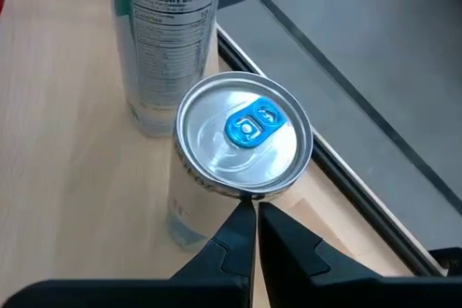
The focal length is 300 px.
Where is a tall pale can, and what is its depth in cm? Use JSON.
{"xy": [165, 56], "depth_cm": 16.4}
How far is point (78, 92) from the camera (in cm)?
25.1
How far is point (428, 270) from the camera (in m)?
0.40
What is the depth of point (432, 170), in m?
1.57
